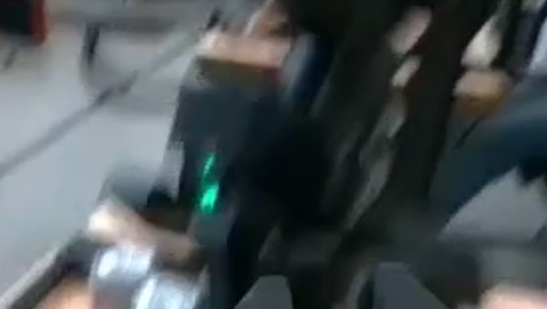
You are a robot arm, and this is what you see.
Which is nearer to the camera, would you say: the surface at (36, 242) or the surface at (183, 142)? Reply in plain English.
The surface at (183, 142) is the nearer one.
Which is nearer to the camera, would you say: the surface at (90, 62) or the surface at (349, 64)? Reply in plain English.
The surface at (349, 64) is the nearer one.
Which is nearer to the camera, would you say: the surface at (64, 122) or the surface at (305, 234)? Reply in plain English.
The surface at (305, 234) is the nearer one.
What depth would a depth sensor at the camera report for the surface at (295, 170)? Reply in plain English.
Its depth is about 27.1 cm.
